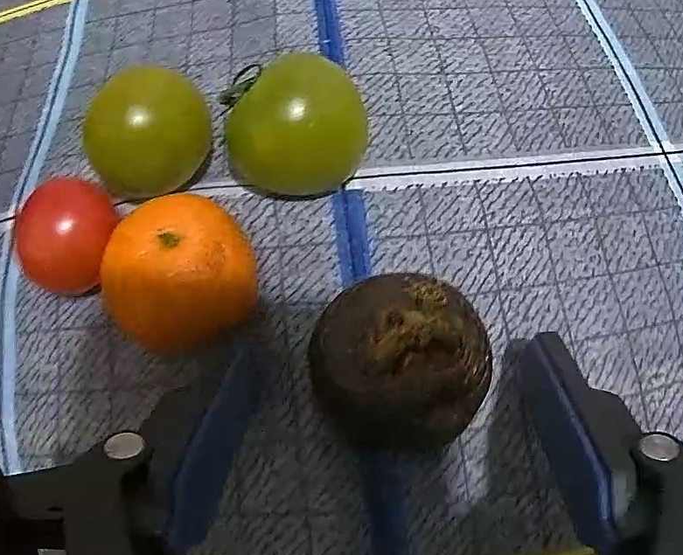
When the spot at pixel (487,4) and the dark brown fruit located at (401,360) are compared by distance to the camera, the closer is the dark brown fruit located at (401,360).
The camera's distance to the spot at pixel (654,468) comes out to 69 mm.
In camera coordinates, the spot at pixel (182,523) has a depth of 73 mm.
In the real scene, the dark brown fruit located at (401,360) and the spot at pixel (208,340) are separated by 45 mm, point to point.
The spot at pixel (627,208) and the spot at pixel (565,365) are 68 mm apart.
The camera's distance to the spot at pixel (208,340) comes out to 119 mm.
